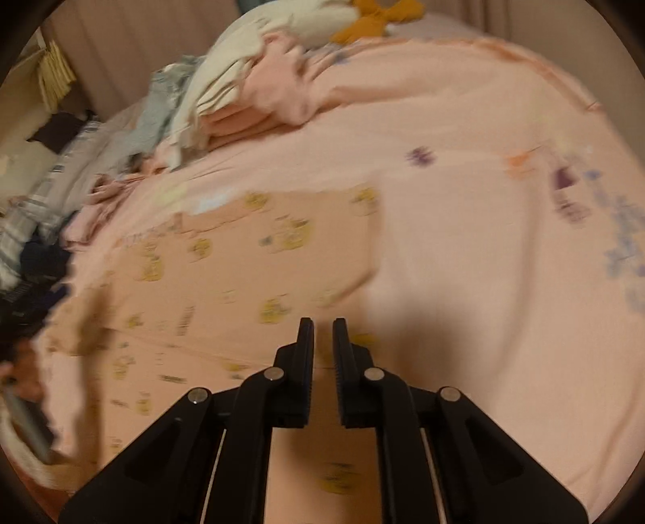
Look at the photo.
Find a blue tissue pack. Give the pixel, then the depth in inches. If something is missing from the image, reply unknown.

unknown

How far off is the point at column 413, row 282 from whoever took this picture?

Roughly 6.6 inches.

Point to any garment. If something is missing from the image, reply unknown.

column 242, row 262

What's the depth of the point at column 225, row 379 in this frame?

It's 6.3 inches away.

